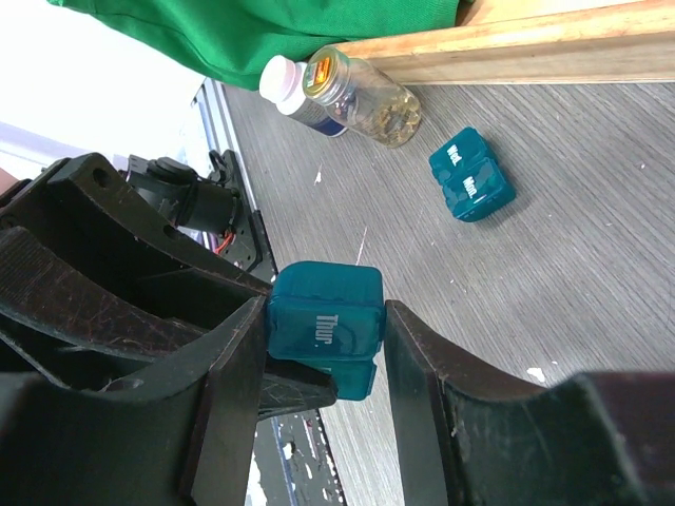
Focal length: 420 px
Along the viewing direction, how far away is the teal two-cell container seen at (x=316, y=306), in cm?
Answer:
around 13.5 cm
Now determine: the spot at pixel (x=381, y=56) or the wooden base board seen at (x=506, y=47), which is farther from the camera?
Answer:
the spot at pixel (x=381, y=56)
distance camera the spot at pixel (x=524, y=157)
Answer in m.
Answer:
around 0.276 m
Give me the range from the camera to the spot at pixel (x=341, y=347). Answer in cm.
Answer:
around 14.2 cm
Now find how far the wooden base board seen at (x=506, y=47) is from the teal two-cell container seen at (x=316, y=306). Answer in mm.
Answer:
around 210 mm
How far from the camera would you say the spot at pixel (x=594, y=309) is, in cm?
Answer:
around 23.1 cm
